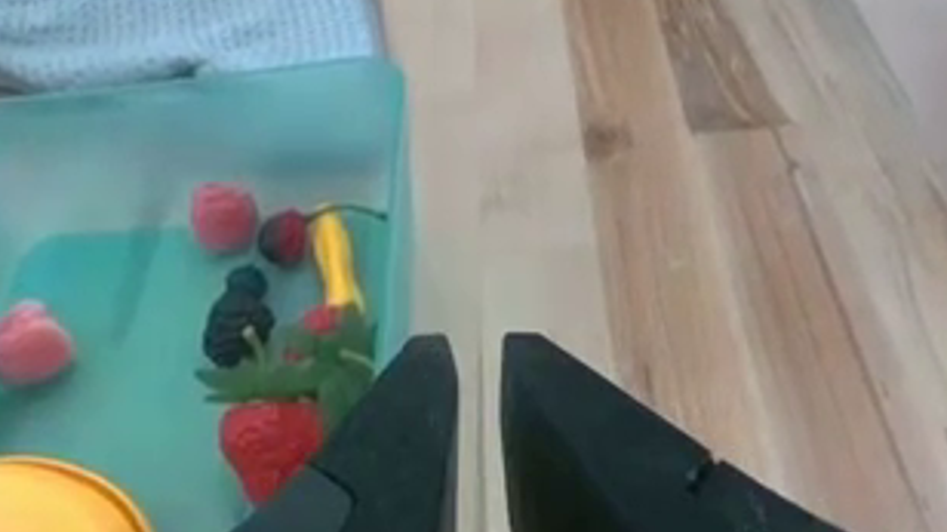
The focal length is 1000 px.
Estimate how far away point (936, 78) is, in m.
0.412
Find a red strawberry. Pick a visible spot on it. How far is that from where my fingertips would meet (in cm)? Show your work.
Where the fingertips would meet: pixel (477, 367), depth ≈ 10.9 cm
Red strawberry: pixel (272, 428), depth ≈ 25.5 cm
Forward = object depth − fingertip depth = 25.5 − 10.9 = 14.6 cm
Right of the fingertips ≈ -3.8 cm
Down from the fingertips ≈ 4.1 cm
Straight-line distance = √(forward² + right² + down²) = √(14.6² + (-3.8)² + 4.1²) = 15.6 cm
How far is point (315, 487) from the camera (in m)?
0.070
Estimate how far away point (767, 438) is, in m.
0.304
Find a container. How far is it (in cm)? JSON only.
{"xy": [47, 192], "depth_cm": 42.0}
